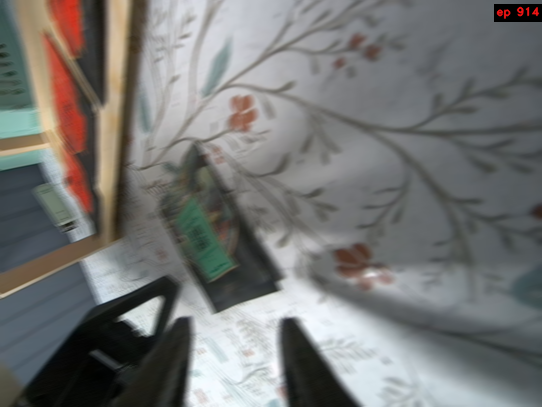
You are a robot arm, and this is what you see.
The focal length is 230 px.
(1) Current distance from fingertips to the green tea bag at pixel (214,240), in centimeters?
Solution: 5.4 centimeters.
